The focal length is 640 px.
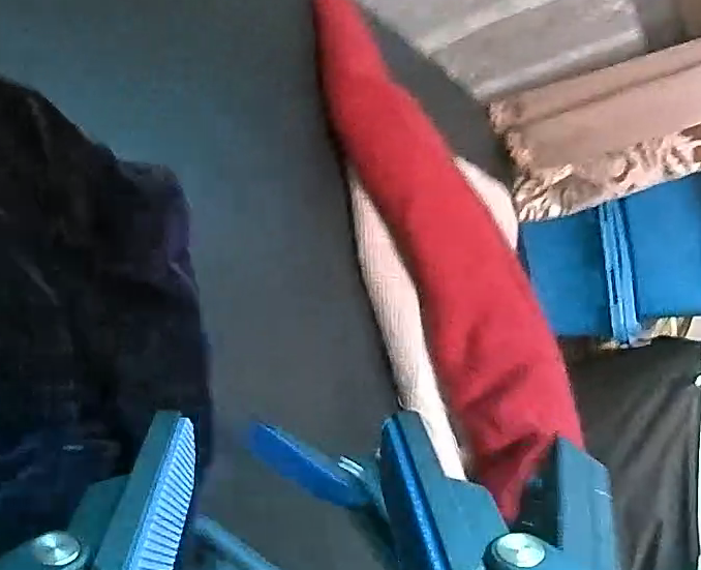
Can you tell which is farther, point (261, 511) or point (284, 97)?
point (284, 97)

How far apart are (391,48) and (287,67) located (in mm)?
293

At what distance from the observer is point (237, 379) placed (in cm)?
29.8

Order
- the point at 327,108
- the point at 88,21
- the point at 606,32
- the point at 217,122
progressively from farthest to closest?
the point at 606,32 → the point at 327,108 → the point at 217,122 → the point at 88,21

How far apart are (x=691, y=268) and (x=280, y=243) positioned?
2.478 ft

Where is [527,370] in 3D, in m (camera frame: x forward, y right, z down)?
(0.473, 0.136, 0.066)

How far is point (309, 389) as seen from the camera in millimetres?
348

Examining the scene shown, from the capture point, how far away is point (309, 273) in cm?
36.2

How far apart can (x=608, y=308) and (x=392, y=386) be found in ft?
1.96

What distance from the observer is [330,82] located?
43.1 centimetres

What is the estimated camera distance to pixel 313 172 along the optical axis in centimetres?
38.9

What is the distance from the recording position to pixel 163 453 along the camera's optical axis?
0.10 m

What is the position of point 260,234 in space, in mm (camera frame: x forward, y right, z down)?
(329, -47, -26)

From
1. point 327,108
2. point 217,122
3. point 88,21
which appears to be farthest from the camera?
point 327,108

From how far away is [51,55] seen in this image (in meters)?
0.23

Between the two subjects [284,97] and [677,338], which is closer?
[284,97]

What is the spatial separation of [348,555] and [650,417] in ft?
2.11

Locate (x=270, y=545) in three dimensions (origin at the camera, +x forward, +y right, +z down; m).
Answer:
(0.300, -0.038, 0.131)

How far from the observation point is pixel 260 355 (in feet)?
1.03

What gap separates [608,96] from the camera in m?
0.78

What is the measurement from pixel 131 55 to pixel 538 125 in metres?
0.68

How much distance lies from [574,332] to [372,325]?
0.62 m

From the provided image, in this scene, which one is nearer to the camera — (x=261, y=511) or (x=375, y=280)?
(x=261, y=511)
